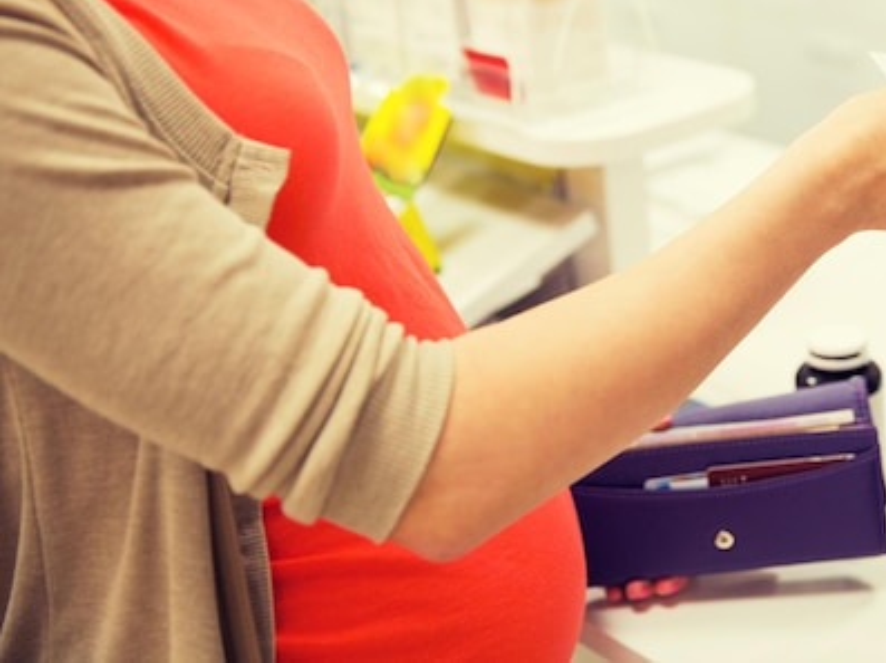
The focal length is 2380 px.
Q1. Would the plastic container @ [842, 364] make it through a 0.03 m-wide passage? Format: JSON
A1. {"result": false}

Q2. How much does the purple wallet @ [744, 505] measure along its longest side in metres? Format: JSON
A2. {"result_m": 0.16}

